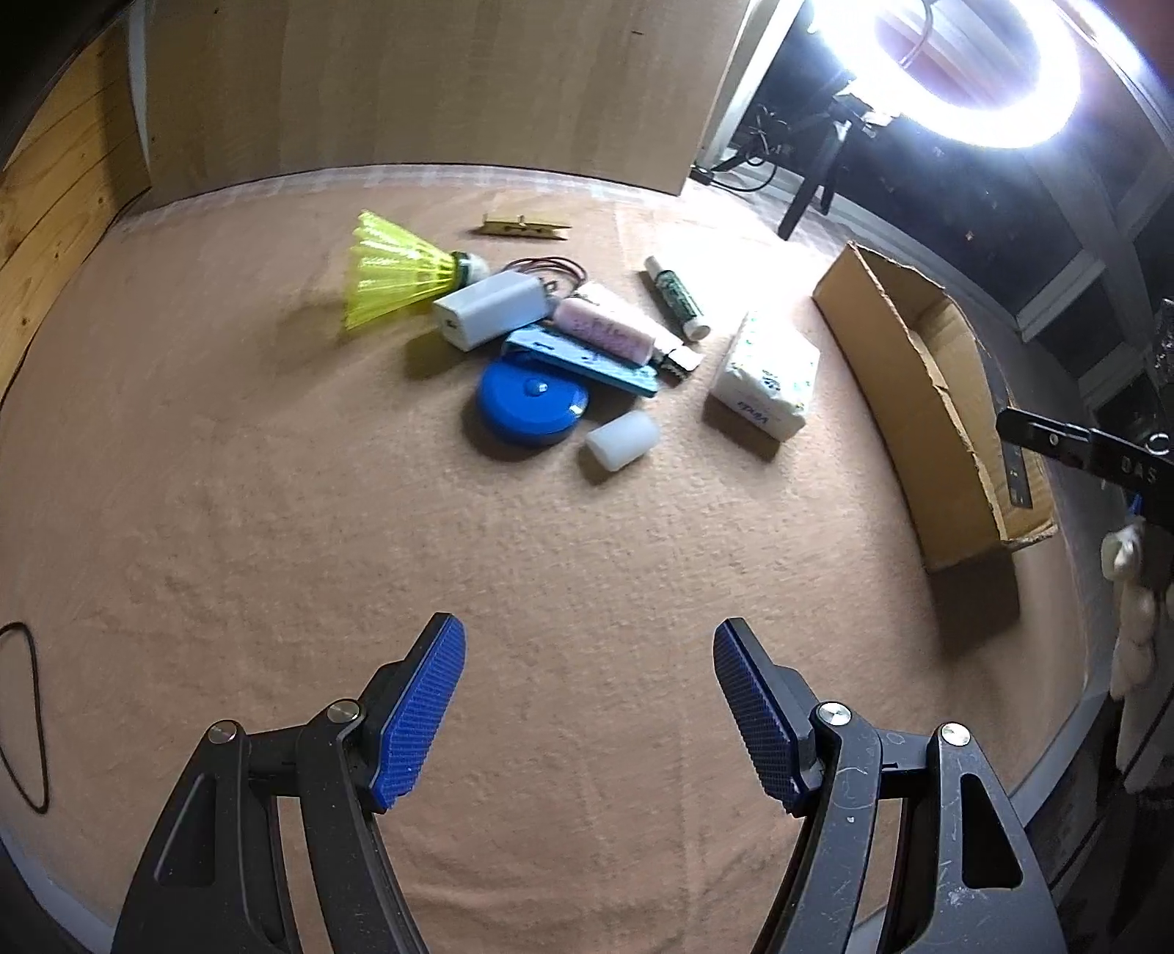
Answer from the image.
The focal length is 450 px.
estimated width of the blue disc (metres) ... 0.047
